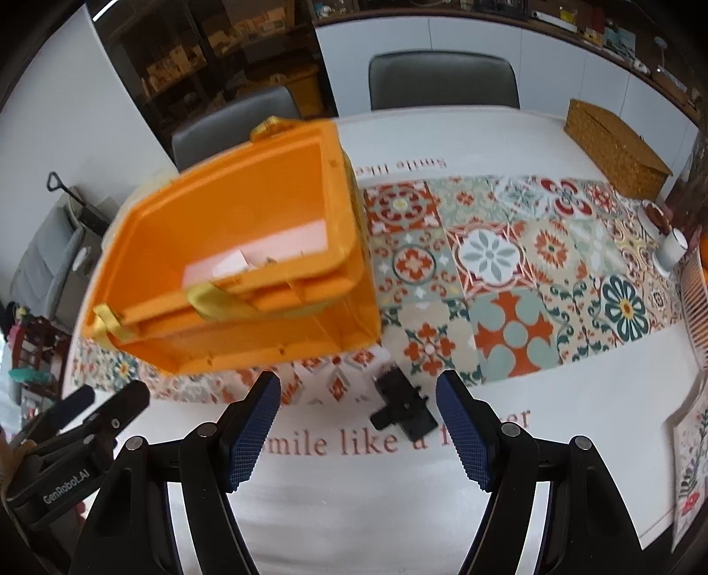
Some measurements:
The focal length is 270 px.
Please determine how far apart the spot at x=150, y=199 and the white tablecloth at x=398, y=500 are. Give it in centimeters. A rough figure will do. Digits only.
43

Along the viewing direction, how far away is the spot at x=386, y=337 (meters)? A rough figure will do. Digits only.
0.27

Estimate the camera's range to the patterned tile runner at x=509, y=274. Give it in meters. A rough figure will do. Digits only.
0.27

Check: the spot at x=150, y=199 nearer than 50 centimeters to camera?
yes

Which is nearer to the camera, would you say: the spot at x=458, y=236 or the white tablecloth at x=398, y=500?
white tablecloth at x=398, y=500

